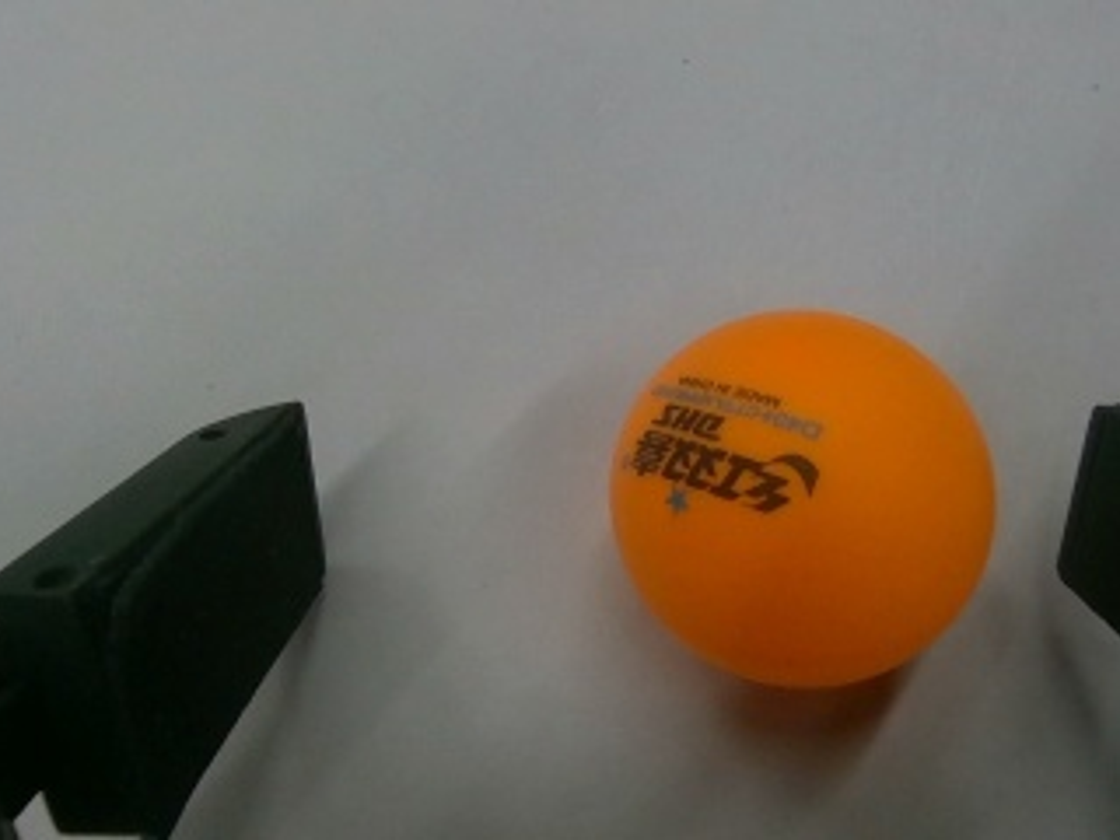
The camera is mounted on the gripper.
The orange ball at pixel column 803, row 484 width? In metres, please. Approximately 0.036 m.
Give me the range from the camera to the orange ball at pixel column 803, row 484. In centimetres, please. Approximately 6.6 cm.
